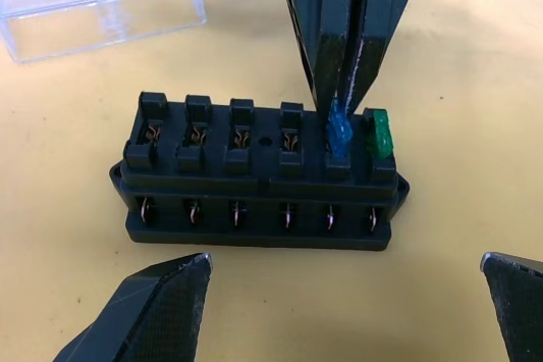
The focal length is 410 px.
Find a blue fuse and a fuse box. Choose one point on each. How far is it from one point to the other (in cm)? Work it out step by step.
Blue fuse: at (338, 132), depth ≈ 12.5 cm
Fuse box: at (260, 185), depth ≈ 12.7 cm
Difference across the image ≈ 2.9 cm
Depth difference = 12.7 − 12.5 = 0.2 cm
Distance = √(difference across the image² + depth difference²) = √(2.9² + 0.2²) = 2.9 cm
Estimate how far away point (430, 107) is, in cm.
18.3
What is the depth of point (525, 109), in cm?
18.7
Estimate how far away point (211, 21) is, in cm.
20.3
